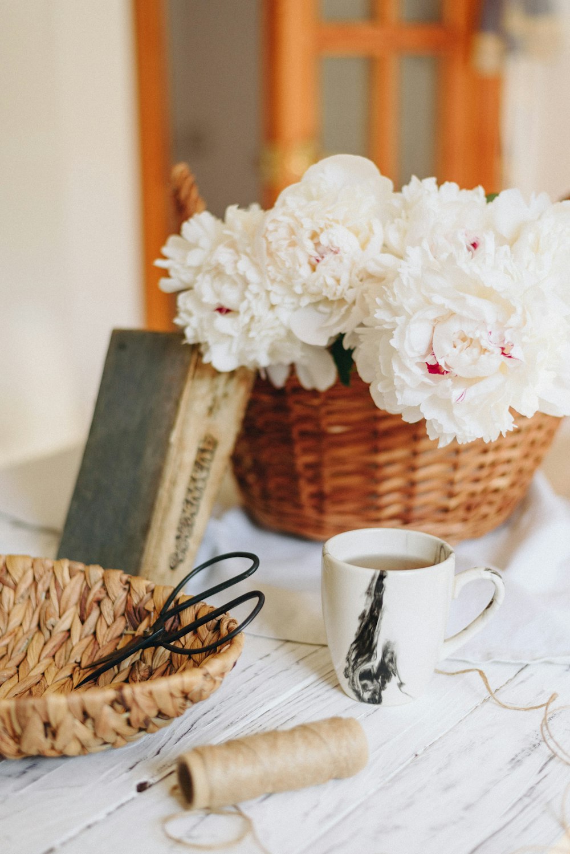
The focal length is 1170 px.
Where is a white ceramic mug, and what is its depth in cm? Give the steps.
Location: (393, 610)
Edge pixels: (374, 702), (408, 531)
Size in pixels = √((408 - 374)² + (702 - 531)²) = 174 px
Physical size ≈ 10.5 cm
Depth = focal length × physical size / size in pixels = 1170 × 10.5 / 174 = 70.6 cm
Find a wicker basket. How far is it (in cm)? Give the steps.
Location: (374, 467)
Edge pixels: (235, 452), (530, 480)
Size in pixels = √((530 - 235)² + (480 - 452)²) = 296 px
Physical size ≈ 22.9 cm
Depth = focal length × physical size / size in pixels = 1170 × 22.9 / 296 = 90.5 cm
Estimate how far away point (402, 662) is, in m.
0.70
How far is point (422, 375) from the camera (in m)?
0.72
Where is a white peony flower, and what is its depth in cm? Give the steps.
Location: (324, 243)
Edge pixels: (298, 336), (349, 156)
Size in pixels = √((349 - 298)² + (336 - 156)²) = 187 px
Physical size ≈ 12.6 cm
Depth = focal length × physical size / size in pixels = 1170 × 12.6 / 187 = 78.8 cm
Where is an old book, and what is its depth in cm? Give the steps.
Location: (154, 456)
Edge pixels: (123, 569), (181, 336)
Size in pixels = √((181 - 123)² + (569 - 336)²) = 240 px
Physical size ≈ 18.1 cm
Depth = focal length × physical size / size in pixels = 1170 × 18.1 / 240 = 88.2 cm
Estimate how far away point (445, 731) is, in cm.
69.9
